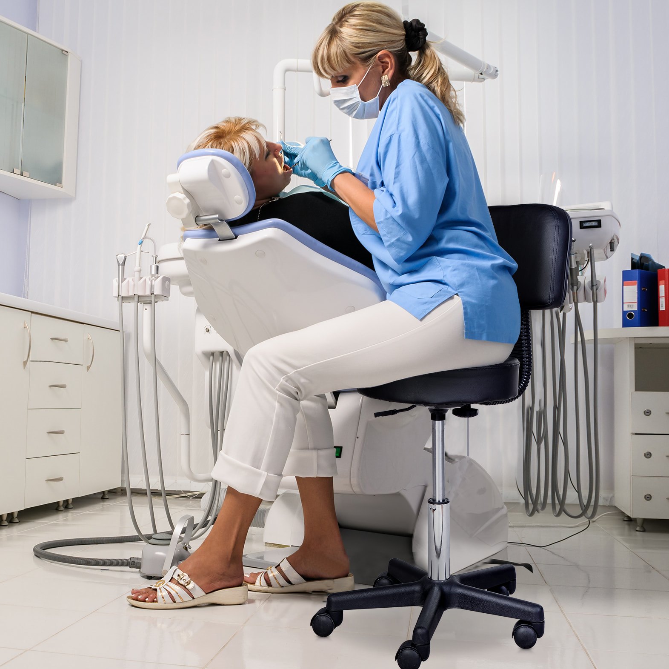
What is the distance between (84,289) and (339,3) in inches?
74.8

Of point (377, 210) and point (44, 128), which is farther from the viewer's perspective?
point (44, 128)

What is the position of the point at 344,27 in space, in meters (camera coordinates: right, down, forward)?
(0.02, -0.68, 1.36)

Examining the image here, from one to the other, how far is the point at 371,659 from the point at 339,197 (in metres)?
0.90

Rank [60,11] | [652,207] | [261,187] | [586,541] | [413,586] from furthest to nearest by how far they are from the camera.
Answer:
[60,11]
[652,207]
[586,541]
[261,187]
[413,586]

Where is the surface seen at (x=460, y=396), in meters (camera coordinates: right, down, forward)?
(0.23, 0.11, 1.11)

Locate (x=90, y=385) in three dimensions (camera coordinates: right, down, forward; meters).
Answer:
(-1.09, 0.23, 2.74)

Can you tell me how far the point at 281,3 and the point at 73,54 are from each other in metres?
1.11

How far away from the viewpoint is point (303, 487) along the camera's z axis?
147 cm

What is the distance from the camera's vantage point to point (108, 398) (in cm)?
287

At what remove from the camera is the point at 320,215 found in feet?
4.29

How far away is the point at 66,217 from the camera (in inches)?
125

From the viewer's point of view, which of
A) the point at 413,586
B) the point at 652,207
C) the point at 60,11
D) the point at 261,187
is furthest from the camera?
the point at 60,11

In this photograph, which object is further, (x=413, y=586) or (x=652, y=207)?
(x=652, y=207)

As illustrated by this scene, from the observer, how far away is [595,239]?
1.84 m

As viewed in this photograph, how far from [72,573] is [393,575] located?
839 millimetres

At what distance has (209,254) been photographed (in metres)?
1.22

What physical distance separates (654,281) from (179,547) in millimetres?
2040

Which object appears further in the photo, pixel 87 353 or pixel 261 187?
pixel 87 353

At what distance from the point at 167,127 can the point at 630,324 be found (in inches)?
92.5

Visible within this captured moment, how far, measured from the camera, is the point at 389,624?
4.12 ft

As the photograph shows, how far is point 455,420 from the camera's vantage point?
8.87 feet

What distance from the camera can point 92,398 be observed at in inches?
109
